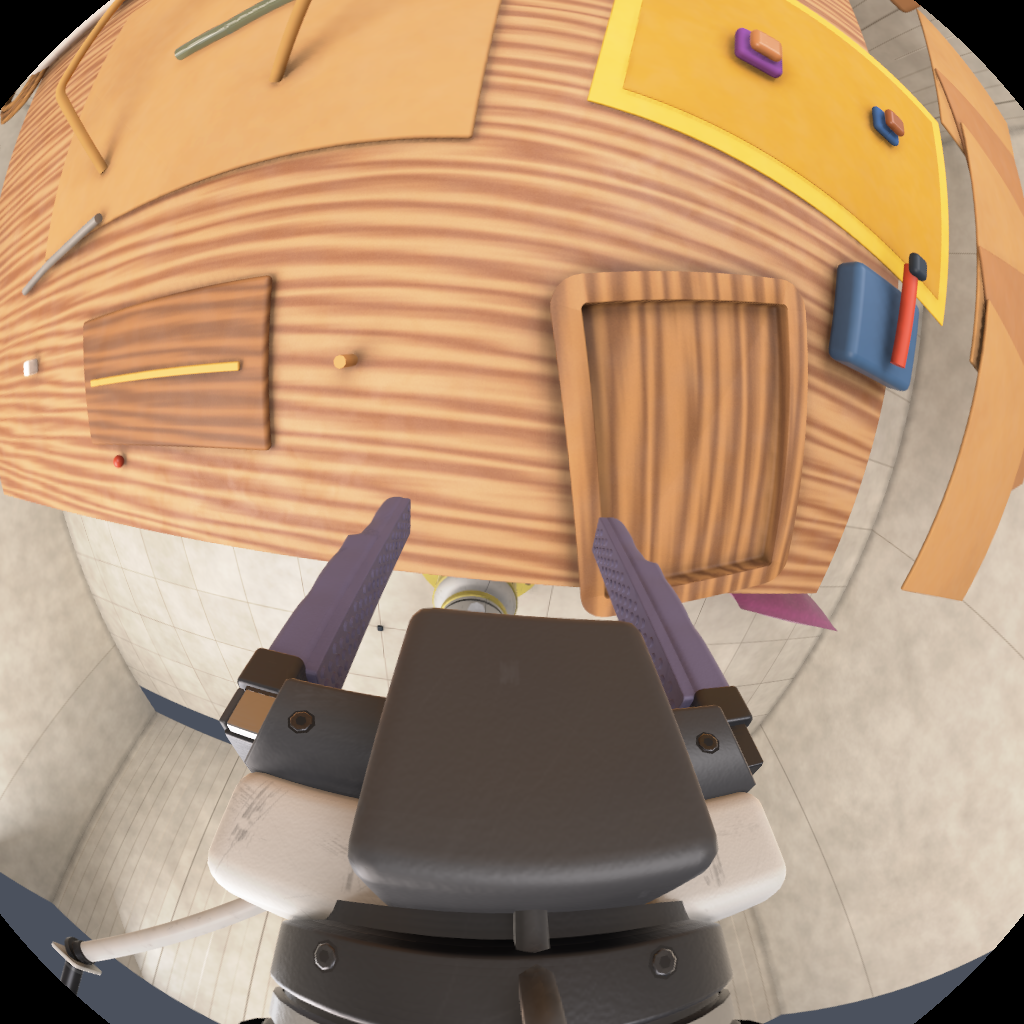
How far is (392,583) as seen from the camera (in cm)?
128.0

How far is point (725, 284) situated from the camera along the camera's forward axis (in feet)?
0.900

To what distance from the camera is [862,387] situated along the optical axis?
1.077ft

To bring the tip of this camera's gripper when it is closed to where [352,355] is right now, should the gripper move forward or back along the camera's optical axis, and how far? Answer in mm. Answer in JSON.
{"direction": "forward", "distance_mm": 146}

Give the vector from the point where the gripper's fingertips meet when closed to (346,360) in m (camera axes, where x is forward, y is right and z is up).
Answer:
(0.130, -0.138, 0.135)

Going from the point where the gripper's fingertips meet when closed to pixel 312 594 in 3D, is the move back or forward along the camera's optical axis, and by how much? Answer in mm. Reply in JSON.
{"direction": "back", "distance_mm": 74}

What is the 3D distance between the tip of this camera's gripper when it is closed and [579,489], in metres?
0.198

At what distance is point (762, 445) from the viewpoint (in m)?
0.358

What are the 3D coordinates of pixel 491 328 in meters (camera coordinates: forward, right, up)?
(0.318, -0.018, 0.160)

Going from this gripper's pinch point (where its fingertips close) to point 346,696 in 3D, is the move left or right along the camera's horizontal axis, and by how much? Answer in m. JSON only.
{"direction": "left", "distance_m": 0.024}

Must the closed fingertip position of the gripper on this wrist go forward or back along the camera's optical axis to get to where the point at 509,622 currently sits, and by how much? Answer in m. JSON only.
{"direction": "back", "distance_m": 0.120}

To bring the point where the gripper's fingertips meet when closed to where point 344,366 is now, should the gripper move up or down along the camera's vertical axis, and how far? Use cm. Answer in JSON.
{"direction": "up", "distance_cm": 13.1}

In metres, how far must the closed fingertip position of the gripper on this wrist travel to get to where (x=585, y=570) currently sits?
0.241

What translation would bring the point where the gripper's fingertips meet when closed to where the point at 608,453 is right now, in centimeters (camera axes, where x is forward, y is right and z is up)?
(19.3, 9.5, 6.1)

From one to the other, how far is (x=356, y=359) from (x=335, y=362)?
28 mm

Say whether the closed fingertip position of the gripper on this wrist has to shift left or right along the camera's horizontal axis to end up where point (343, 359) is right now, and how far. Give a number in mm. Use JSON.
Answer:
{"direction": "left", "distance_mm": 140}

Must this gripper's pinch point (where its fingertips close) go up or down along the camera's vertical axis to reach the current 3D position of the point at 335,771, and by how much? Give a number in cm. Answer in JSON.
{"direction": "down", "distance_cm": 3.1}

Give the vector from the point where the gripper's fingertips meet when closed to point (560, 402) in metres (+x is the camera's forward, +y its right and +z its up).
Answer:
(0.177, 0.048, 0.105)
